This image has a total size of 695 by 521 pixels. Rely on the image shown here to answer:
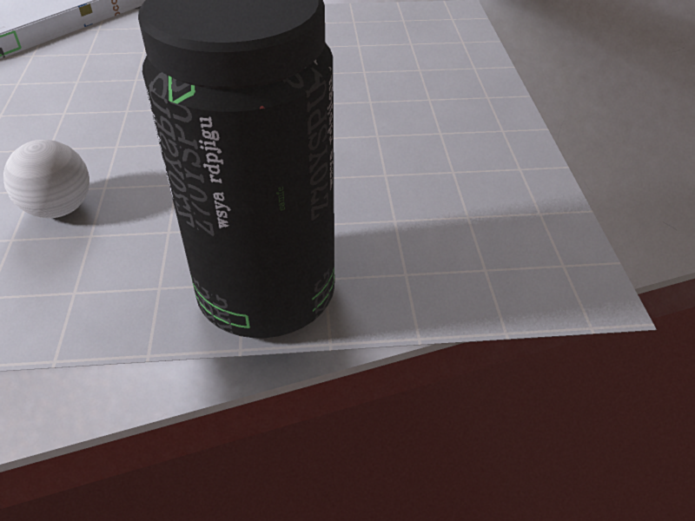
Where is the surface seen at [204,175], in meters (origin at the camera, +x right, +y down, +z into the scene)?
(-0.048, -0.028, 0.215)

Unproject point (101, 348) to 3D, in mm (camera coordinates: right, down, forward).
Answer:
(-107, 38, 277)

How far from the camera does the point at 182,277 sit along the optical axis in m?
0.307

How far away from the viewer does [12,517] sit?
91.3 centimetres

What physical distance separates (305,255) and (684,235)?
208 mm

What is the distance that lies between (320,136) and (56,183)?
0.528 ft

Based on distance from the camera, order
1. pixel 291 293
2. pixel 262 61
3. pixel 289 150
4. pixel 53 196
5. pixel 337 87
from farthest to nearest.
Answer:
pixel 337 87 → pixel 53 196 → pixel 291 293 → pixel 289 150 → pixel 262 61

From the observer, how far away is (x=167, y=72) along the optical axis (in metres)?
0.196

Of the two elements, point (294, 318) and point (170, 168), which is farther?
point (294, 318)

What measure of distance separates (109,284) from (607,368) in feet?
3.262

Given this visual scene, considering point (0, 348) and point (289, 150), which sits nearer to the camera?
point (289, 150)

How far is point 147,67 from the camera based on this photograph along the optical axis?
0.688 feet

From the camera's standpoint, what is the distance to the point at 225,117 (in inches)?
7.74

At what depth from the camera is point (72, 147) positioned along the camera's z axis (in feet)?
1.251

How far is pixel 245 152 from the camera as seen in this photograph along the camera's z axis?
0.676ft

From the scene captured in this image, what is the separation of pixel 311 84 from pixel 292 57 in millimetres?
13

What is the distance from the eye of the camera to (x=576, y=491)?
948mm
